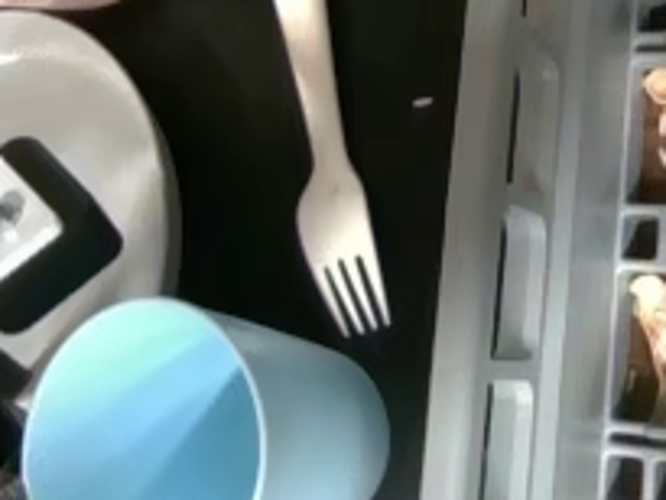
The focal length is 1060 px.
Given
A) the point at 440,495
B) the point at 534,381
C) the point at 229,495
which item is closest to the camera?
the point at 440,495

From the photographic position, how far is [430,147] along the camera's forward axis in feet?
1.131

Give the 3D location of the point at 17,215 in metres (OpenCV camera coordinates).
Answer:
(-0.084, -0.010, 0.304)

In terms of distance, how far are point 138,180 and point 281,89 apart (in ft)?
0.192

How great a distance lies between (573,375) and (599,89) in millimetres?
78

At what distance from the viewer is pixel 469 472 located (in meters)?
0.228

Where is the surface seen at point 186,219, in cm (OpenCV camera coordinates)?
(-5.0, -1.2, 39.3)

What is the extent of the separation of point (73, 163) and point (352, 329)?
0.127 metres

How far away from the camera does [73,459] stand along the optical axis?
12.22 inches

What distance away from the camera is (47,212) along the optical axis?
0.999ft

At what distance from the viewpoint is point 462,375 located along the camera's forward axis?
22.8 centimetres

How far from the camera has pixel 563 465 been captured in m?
0.269

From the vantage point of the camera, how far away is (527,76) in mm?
248

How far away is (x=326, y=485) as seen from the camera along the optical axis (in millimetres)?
302

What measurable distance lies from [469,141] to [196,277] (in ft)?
0.582

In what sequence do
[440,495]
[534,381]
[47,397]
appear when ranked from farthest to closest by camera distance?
[47,397] > [534,381] > [440,495]

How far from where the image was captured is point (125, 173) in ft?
1.273

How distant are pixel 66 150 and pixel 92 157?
0.014m

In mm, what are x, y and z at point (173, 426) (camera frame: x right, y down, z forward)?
(-46, 53, 338)

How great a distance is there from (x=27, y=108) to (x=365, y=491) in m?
0.202

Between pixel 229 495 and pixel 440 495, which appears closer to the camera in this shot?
pixel 440 495

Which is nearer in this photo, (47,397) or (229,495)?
(47,397)
